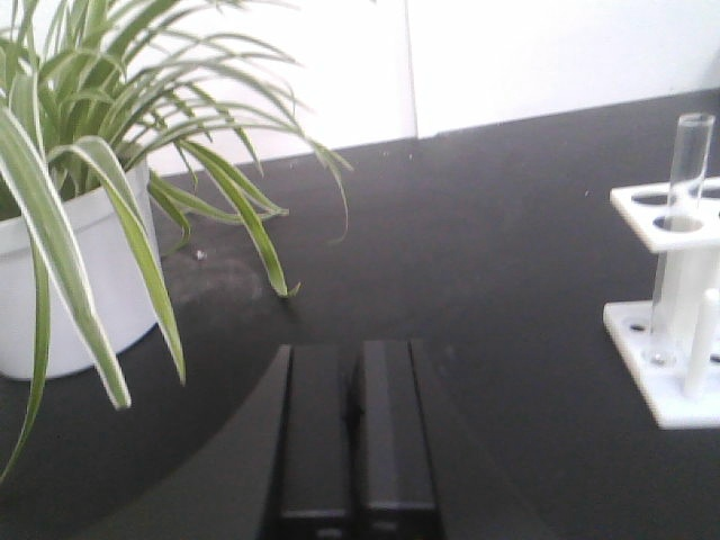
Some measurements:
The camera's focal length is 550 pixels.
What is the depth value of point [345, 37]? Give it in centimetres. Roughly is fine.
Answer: 74
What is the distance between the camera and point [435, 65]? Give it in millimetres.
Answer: 764
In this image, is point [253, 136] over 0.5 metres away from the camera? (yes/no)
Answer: Yes
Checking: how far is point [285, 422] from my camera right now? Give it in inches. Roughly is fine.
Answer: 4
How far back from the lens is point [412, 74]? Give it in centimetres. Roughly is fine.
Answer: 76
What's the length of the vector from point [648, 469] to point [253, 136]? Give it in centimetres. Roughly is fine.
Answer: 64
